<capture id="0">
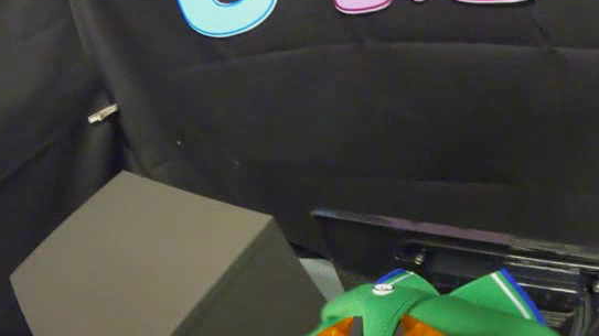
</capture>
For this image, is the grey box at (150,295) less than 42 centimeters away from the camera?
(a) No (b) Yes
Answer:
(b) Yes
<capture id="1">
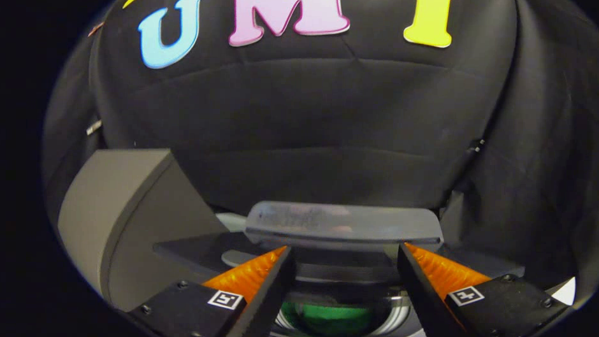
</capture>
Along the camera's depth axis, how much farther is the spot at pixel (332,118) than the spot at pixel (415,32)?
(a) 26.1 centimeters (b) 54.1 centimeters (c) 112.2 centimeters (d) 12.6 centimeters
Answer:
(a) 26.1 centimeters
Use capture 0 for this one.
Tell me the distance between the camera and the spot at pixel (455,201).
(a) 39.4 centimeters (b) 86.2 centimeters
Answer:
(b) 86.2 centimeters
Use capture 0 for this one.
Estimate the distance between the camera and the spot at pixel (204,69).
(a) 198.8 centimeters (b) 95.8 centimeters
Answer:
(b) 95.8 centimeters
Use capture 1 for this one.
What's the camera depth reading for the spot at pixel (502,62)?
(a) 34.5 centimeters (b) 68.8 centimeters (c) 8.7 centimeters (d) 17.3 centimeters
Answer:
(a) 34.5 centimeters
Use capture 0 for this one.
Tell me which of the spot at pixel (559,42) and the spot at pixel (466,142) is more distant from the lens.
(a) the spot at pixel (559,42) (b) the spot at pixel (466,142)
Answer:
(b) the spot at pixel (466,142)
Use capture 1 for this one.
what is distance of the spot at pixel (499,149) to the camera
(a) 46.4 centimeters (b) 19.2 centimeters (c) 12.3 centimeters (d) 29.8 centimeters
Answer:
(a) 46.4 centimeters
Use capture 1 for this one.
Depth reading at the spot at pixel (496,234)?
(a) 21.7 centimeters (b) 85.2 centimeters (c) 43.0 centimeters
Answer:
(c) 43.0 centimeters
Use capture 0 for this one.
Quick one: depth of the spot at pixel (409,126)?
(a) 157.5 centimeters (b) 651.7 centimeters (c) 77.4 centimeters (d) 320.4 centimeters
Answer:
(c) 77.4 centimeters
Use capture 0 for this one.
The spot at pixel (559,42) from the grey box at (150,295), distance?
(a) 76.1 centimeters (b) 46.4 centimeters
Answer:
(a) 76.1 centimeters
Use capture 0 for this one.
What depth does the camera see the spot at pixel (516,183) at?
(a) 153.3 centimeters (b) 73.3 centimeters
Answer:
(b) 73.3 centimeters
